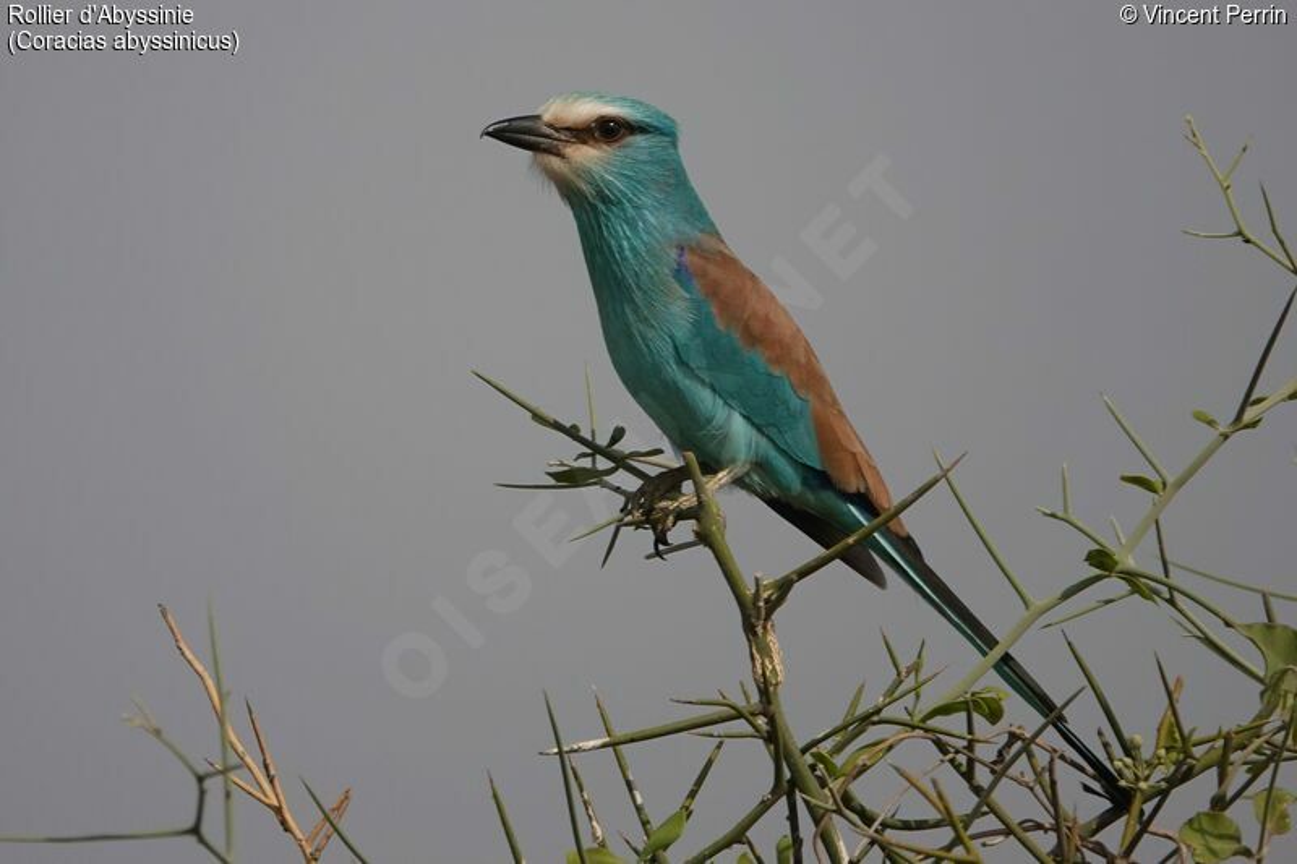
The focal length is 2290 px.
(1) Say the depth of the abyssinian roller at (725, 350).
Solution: about 0.837 m
